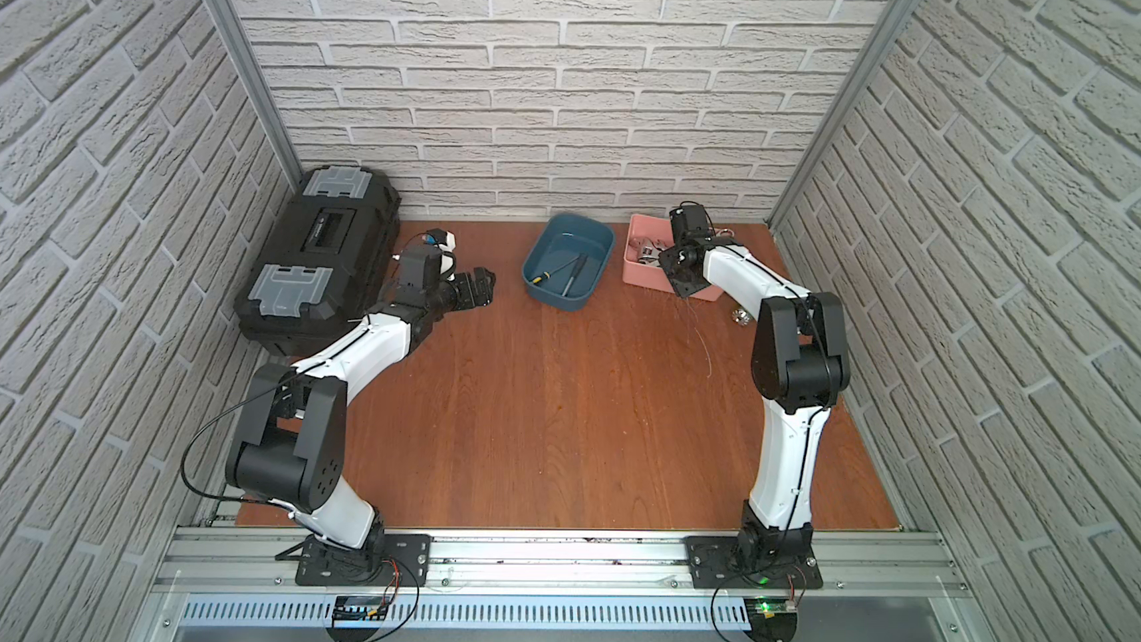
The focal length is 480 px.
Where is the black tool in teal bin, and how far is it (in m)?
(575, 260), 1.141 m
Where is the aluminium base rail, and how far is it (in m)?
(528, 569), 0.765 m
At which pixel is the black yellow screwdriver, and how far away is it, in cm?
(542, 275), 110.2 cm
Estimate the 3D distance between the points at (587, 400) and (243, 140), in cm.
84.6
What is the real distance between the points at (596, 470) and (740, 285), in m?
0.415
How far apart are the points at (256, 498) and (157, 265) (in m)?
0.436
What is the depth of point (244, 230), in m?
0.951
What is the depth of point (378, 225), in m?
1.051
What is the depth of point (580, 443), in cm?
87.7
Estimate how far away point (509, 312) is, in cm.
106.1
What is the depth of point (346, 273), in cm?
90.6
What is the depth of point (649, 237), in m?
1.160
